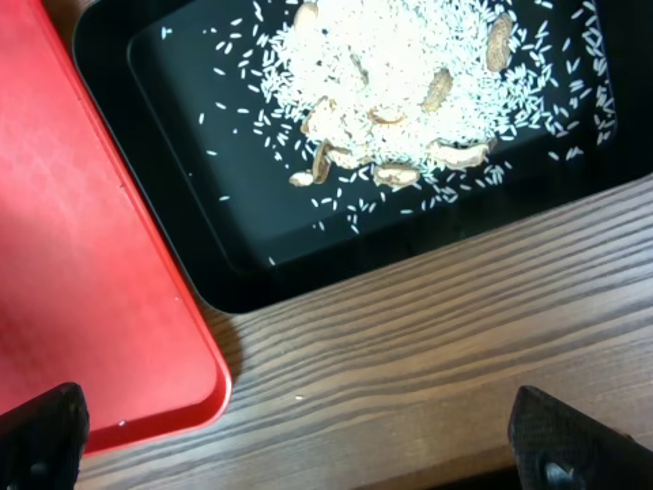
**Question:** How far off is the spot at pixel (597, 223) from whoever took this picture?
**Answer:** 28.1 cm from the camera.

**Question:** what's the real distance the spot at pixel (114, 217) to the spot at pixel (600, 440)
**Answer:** Roughly 29.3 cm in a straight line.

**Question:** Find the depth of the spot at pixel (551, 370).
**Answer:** Maybe 31.7 cm.

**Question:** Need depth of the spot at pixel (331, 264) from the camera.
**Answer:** The camera is 28.4 cm from the spot at pixel (331, 264).

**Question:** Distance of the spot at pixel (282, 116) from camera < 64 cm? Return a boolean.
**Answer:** true

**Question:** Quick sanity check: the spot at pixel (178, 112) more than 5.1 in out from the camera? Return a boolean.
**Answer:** true

